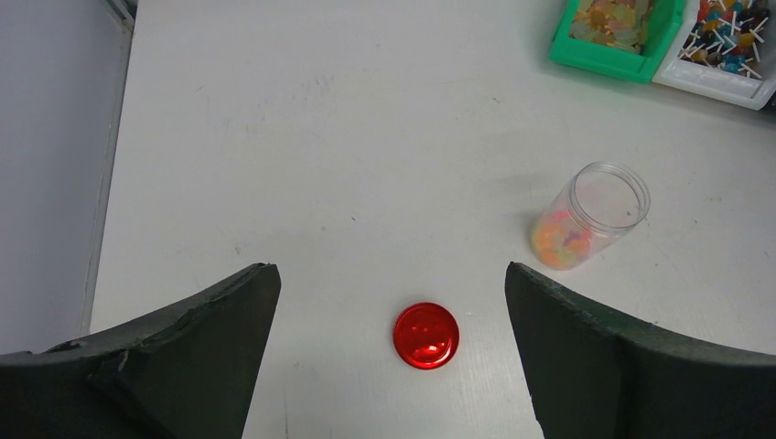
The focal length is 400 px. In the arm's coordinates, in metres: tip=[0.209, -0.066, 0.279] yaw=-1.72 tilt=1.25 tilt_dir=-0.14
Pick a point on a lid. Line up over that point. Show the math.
Lid: at (425, 334)
Where the gripper would land: (402, 337)
Error right in the image ≈ 0.023 m
Error up in the image ≈ 0.002 m
Image right, in the arm's axes = (cos(yaw), sin(yaw)) = (cos(-1.72), sin(-1.72)) = (-0.149, -0.989)
Image up, in the arm's axes = (-sin(yaw), cos(yaw)) = (0.989, -0.149)
Move = error right × image right + error up × image up = 0.023 × (-0.149, -0.989) + 0.002 × (0.989, -0.149) = (-0.001, -0.023) m
Target = tip + move = (0.209, -0.066) + (-0.001, -0.023) = (0.208, -0.089) m
Length of the move = √((-0.001)² + (-0.023)²) = 0.023 m
Lined up already (within 0.02 m)? 0.023 ≥ 0.02, so no
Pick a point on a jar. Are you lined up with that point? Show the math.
Jar: at (590, 215)
Where the gripper would land: (402, 337)
Error right in the image ≈ 0.152 m
Error up in the image ≈ 0.084 m
Image right, in the arm's axes = (cos(yaw), sin(yaw)) = (cos(-1.72), sin(-1.72)) = (-0.149, -0.989)
Image up, in the arm's axes = (-sin(yaw), cos(yaw)) = (0.989, -0.149)
Move = error right × image right + error up × image up = 0.152 × (-0.149, -0.989) + 0.084 × (0.989, -0.149) = (0.060, -0.163) m
Target = tip + move = (0.209, -0.066) + (0.060, -0.163) = (0.269, -0.229) m
Length of the move = √(0.060² + (-0.163)²) = 0.174 m
Lined up (within 0.02 m)? 0.174 ≥ 0.02, so no
